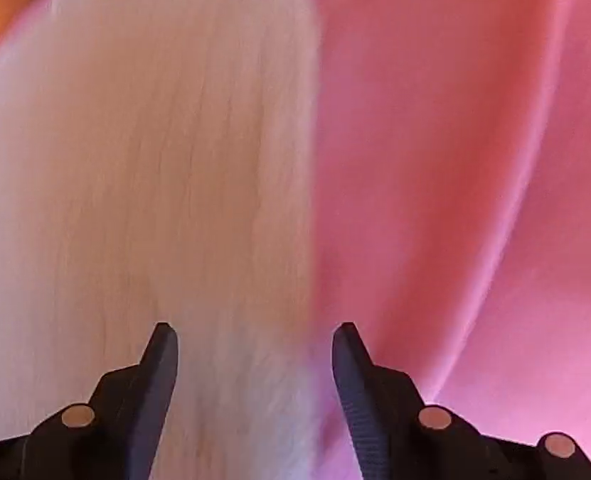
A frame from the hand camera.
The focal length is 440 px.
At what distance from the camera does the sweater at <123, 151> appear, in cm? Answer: 21.8 centimetres.
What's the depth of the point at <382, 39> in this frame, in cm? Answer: 17.3 centimetres.
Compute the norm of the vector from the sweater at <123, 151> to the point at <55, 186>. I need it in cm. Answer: 5.8 centimetres.
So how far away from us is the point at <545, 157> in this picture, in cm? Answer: 12.8 centimetres.
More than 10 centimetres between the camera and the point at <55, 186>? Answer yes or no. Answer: Yes.
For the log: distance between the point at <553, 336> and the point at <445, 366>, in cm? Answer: 3.4 centimetres.
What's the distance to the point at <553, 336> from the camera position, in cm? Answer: 11.1 centimetres.
